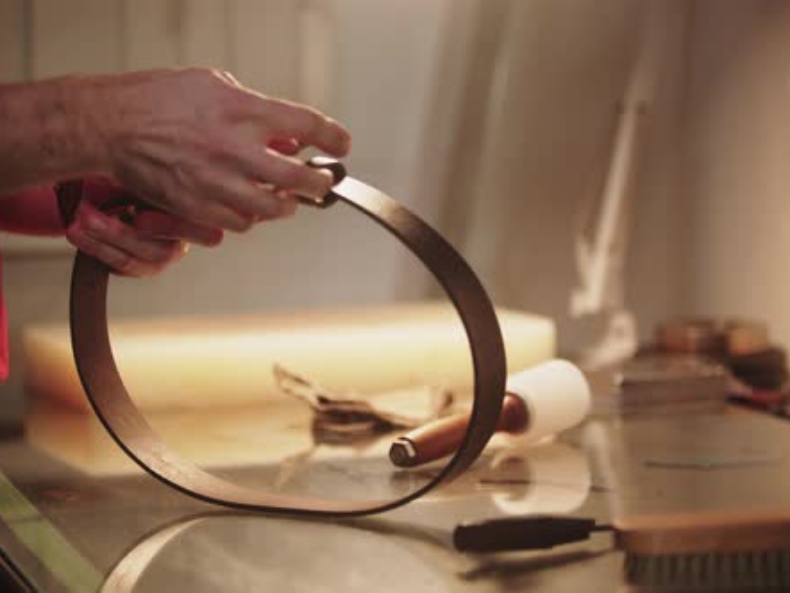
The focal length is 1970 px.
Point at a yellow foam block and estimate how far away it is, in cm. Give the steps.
Position in the image: (281, 342)
Edges: (27, 367), (553, 338)
Size in the image = sqrt((553 - 27)^2 + (367 - 338)^2) = 527 px
Physical size ≈ 48.0 cm
Depth = focal length * physical size / size in the image = 1970 * 48.0 / 527 = 179.4 cm
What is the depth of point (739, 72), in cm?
196.5
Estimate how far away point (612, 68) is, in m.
2.130
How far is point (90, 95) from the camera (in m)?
1.186
